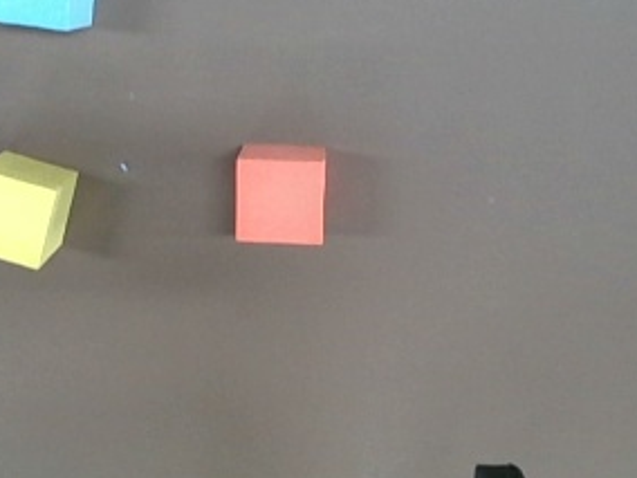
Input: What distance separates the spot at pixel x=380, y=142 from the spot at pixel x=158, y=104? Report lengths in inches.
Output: approx 7 inches
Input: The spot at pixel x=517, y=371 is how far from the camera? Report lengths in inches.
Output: Approximately 28 inches.
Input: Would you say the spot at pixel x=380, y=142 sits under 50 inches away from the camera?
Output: yep
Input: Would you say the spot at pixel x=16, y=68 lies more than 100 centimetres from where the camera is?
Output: nope
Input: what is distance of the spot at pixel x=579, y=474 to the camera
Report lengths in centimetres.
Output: I'd estimate 74 centimetres.
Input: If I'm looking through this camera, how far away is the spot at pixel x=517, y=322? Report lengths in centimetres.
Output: It's 70 centimetres away.
